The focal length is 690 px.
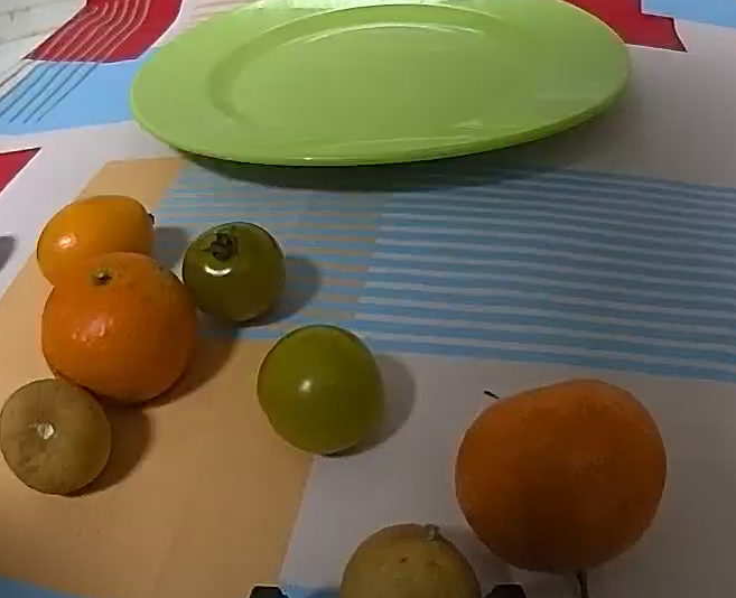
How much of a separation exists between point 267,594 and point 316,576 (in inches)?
1.14

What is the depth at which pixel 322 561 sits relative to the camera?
13.4 cm

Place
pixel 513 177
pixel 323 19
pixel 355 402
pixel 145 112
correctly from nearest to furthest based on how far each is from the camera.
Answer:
1. pixel 355 402
2. pixel 513 177
3. pixel 145 112
4. pixel 323 19

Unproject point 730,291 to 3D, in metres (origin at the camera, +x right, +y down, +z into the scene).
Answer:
(0.108, -0.006, 0.187)

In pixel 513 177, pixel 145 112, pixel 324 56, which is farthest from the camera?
pixel 324 56

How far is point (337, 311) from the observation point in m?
0.19

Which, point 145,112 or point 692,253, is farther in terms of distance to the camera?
point 145,112

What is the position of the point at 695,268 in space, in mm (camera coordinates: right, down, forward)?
(100, -12, 195)

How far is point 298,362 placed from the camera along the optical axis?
147mm

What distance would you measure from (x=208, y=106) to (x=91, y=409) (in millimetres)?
167

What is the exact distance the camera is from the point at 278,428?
15.0 centimetres

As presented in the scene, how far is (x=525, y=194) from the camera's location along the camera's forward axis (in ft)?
0.75

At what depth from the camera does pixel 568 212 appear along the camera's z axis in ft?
0.72

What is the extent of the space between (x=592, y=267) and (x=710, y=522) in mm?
88

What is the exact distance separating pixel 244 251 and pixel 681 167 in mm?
166

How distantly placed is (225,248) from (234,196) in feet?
0.24

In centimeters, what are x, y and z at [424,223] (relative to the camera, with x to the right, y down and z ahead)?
(1.8, -2.4, 21.8)

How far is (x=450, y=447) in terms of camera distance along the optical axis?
6.05 inches

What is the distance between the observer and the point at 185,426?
165 mm

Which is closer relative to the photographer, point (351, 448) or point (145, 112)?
point (351, 448)

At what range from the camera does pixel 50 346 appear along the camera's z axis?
15.8 cm

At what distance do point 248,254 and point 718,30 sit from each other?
0.33 metres

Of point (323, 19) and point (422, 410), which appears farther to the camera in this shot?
point (323, 19)
